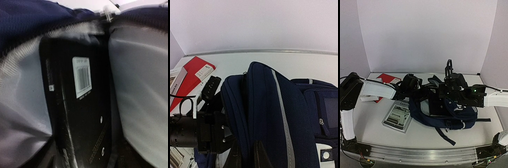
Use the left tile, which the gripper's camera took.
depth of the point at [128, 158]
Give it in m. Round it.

0.07 m.

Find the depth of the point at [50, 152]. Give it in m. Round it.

0.08 m.

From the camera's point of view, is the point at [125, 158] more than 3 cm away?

Yes.

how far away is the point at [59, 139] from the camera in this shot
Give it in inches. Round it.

4 in.

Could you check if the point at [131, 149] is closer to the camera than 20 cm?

Yes.

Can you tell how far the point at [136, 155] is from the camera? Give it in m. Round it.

0.06 m.

